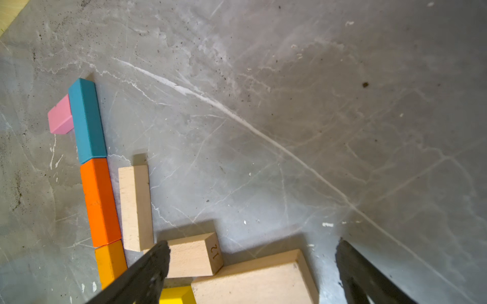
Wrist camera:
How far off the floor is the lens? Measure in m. 0.121
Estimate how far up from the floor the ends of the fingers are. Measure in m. 0.034
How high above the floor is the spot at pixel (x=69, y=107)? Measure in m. 0.016
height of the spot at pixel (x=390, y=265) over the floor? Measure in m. 0.000
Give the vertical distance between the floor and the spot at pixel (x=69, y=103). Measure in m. 0.016
